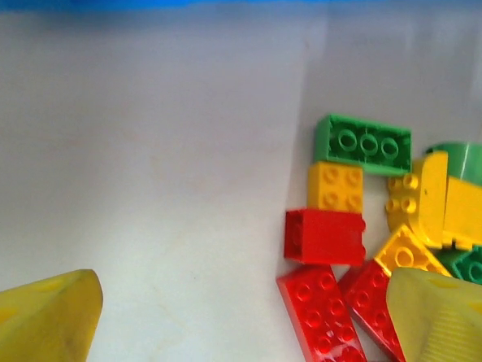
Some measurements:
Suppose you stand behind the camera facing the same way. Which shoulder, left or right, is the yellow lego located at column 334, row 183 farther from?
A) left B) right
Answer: A
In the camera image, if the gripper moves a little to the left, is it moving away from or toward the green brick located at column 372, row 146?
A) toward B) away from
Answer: B
